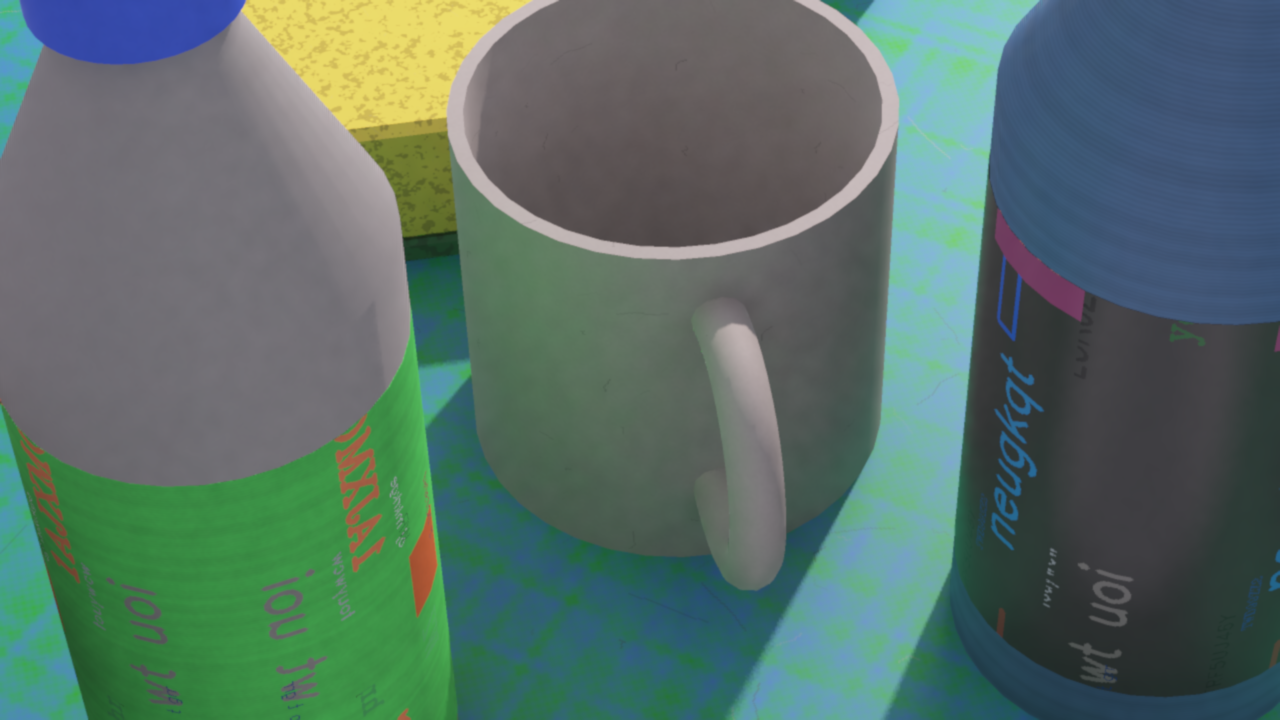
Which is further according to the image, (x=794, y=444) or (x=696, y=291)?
(x=794, y=444)

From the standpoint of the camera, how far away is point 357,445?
38.6 centimetres

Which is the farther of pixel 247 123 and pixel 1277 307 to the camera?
pixel 1277 307

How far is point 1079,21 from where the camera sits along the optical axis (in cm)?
39.9

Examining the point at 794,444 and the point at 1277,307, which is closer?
the point at 1277,307

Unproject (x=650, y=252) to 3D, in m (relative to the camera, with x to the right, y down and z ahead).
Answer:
(0.002, -0.018, 0.458)

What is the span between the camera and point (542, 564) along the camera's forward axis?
0.51 meters

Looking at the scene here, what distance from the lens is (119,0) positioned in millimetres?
335

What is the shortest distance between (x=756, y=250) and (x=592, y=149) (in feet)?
0.29

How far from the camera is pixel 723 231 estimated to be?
557 mm

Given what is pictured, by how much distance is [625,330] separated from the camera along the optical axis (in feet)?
1.54

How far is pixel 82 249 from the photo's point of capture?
0.36m

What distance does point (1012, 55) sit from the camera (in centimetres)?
41.5

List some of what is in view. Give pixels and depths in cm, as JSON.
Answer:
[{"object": "mug", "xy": [663, 321], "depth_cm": 46.7}]

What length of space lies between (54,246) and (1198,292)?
167mm

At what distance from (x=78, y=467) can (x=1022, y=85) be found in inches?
6.00

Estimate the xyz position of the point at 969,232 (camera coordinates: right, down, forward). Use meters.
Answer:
(0.071, -0.027, 0.574)

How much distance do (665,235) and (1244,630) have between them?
159mm
